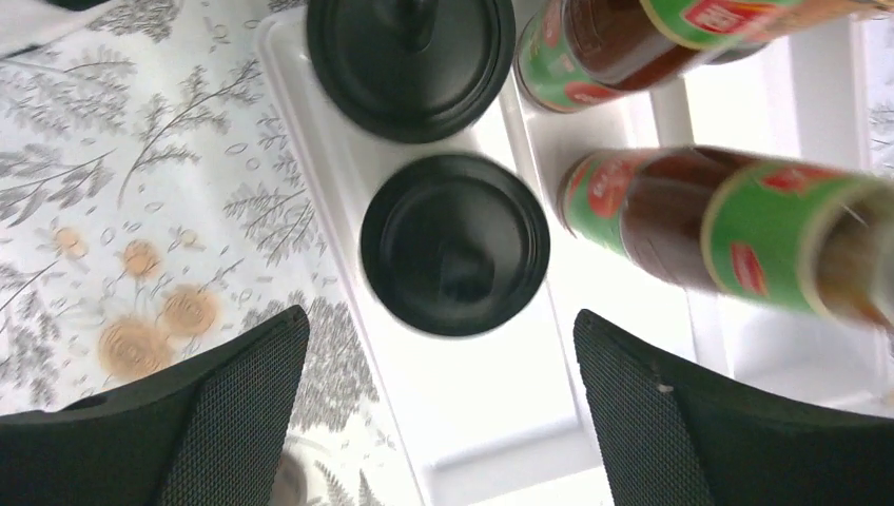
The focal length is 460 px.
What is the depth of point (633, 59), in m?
0.139
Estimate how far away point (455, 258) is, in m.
0.141
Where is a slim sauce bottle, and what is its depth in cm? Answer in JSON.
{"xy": [753, 227], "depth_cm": 11.4}
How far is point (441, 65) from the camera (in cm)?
13.1
